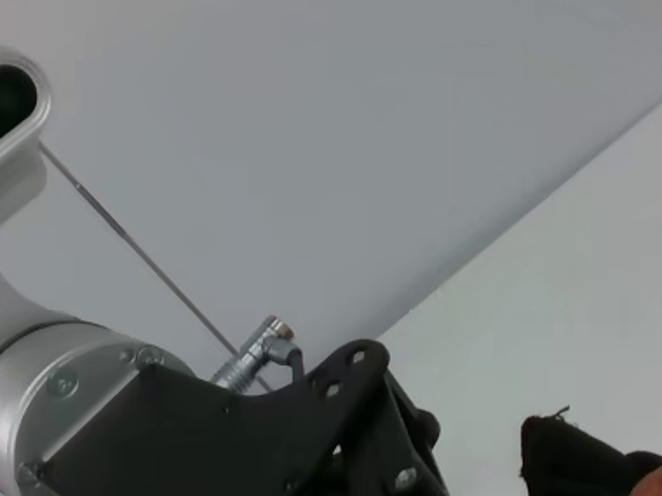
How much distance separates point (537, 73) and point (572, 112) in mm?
44

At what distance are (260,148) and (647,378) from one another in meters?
0.292

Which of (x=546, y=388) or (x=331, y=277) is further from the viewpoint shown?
(x=331, y=277)

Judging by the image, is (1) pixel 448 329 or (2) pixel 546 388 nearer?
(2) pixel 546 388

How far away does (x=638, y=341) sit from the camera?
2.016 feet

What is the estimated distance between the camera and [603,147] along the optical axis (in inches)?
31.44

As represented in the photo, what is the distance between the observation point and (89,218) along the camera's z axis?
27.29 inches

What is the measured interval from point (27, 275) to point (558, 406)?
0.349m

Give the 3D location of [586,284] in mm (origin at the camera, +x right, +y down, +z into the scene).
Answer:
(167, 24, 690)

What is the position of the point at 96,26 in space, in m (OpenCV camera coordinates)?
(-0.143, -0.135, 0.653)

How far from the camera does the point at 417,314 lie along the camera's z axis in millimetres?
783

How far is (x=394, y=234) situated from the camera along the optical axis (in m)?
0.767

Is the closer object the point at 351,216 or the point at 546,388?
the point at 546,388

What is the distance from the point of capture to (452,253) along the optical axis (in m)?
0.790

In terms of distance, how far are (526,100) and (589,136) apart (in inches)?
2.49

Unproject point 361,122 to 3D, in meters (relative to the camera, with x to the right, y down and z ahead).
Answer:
(0.021, -0.086, 0.728)

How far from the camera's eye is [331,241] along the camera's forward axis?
75.2 centimetres

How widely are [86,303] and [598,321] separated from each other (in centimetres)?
33.6

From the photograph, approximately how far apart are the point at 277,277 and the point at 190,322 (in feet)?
0.226

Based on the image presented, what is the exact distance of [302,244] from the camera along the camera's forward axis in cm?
74.5

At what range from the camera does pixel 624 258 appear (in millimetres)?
687
